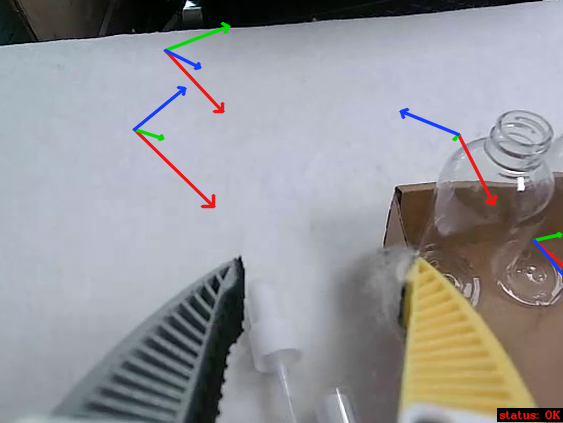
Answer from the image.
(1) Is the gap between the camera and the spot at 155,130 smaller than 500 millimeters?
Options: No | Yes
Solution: Yes
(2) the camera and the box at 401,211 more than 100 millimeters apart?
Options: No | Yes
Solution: Yes
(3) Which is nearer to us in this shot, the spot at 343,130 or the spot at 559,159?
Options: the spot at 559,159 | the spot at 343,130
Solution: the spot at 559,159
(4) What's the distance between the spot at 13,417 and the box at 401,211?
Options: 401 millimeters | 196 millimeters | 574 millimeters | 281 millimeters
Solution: 196 millimeters
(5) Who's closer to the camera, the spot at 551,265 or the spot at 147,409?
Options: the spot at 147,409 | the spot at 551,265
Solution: the spot at 147,409
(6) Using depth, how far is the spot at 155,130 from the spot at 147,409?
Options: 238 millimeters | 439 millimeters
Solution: 238 millimeters
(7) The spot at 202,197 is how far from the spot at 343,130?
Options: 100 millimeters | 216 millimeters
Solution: 100 millimeters
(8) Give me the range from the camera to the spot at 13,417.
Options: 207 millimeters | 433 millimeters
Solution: 207 millimeters
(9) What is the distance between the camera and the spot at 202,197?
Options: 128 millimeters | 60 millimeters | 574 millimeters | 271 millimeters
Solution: 271 millimeters
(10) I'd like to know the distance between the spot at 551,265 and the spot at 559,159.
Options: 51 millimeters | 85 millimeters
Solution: 85 millimeters
